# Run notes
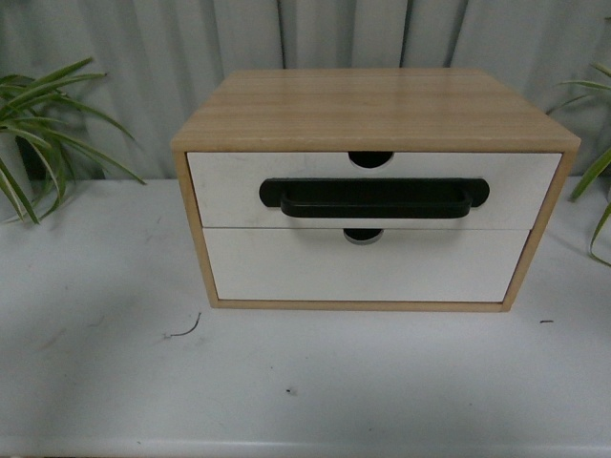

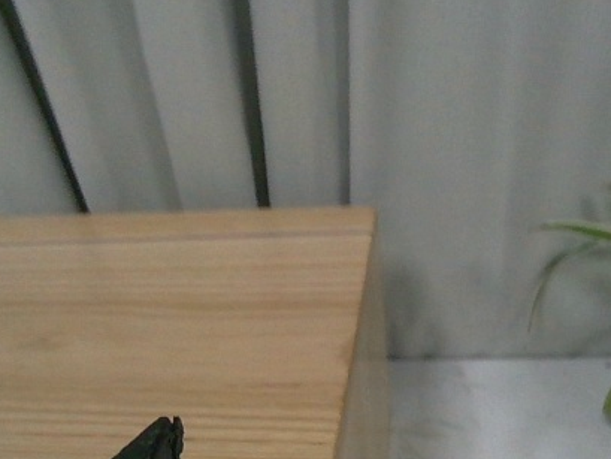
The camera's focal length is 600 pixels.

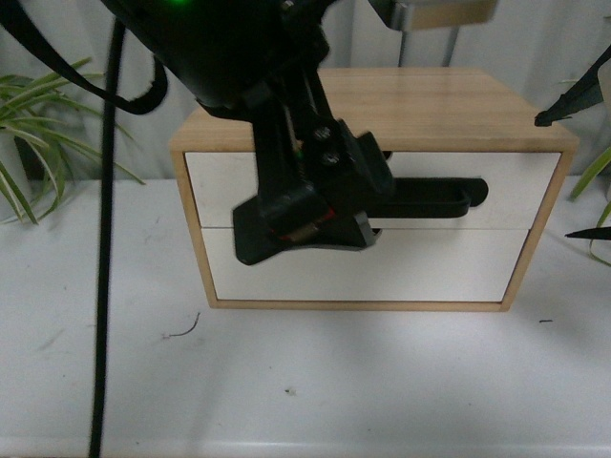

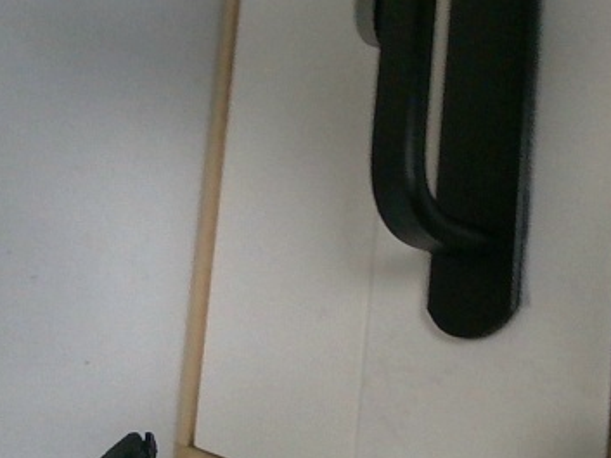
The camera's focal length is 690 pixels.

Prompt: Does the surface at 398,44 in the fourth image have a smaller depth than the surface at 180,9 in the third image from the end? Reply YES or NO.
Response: YES.

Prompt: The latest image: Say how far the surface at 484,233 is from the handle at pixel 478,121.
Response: About 28 mm.

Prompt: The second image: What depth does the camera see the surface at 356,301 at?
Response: About 328 mm.

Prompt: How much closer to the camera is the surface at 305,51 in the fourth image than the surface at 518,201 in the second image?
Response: 227 mm.

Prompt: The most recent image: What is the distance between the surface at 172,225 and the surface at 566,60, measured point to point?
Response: About 198 mm.

